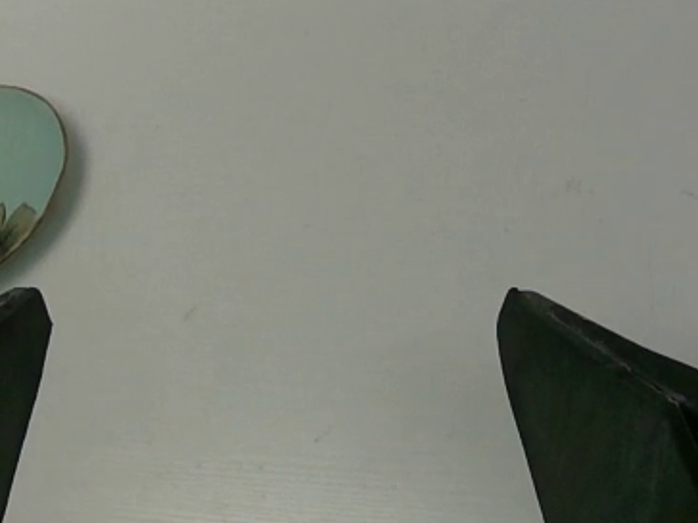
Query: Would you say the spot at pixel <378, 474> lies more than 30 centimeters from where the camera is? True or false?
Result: True
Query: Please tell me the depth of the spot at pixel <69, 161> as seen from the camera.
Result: 56.4 centimeters
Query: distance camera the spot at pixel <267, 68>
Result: 57.0 centimeters
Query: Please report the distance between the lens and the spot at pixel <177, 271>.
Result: 50.0 centimeters
